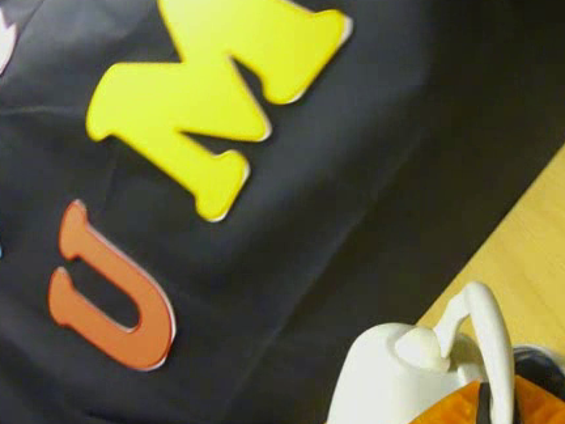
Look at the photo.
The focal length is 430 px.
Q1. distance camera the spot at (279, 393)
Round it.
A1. ~67 cm

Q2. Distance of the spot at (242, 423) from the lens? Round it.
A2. ~72 cm

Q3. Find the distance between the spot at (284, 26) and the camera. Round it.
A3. ~50 cm

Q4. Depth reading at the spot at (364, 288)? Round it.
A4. ~57 cm

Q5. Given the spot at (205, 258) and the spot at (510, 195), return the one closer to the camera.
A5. the spot at (510, 195)

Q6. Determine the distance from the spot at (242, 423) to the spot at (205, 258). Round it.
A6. ~38 cm

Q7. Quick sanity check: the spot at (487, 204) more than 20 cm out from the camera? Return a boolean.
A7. true

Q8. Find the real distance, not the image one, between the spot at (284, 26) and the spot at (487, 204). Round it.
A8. ~38 cm

